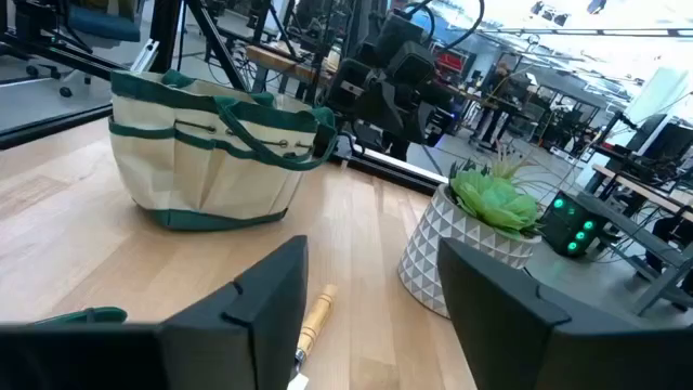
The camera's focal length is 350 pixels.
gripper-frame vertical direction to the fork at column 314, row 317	down
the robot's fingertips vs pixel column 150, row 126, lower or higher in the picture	lower
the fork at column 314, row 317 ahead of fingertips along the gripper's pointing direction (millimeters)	166
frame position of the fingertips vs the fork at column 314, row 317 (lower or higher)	higher
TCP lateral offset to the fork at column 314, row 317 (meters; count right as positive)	-0.039
